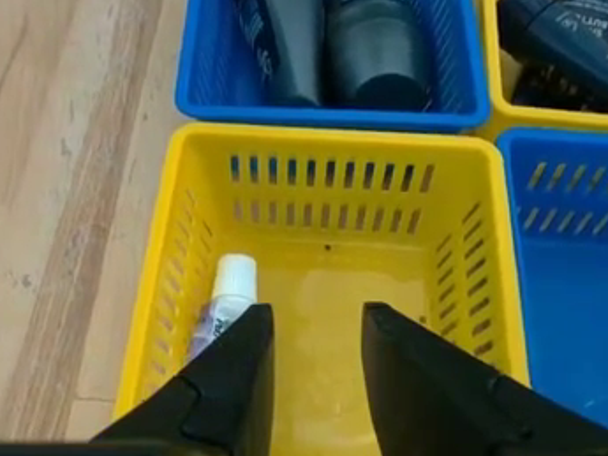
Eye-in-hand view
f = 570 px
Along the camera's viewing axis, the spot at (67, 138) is 26.0cm out.
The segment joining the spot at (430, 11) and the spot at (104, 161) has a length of 16.2cm.
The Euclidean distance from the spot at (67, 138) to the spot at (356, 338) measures 16.0cm.
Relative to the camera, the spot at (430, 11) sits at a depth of 26.2cm.
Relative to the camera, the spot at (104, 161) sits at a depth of 25.5cm.
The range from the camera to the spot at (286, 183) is 21.4cm.
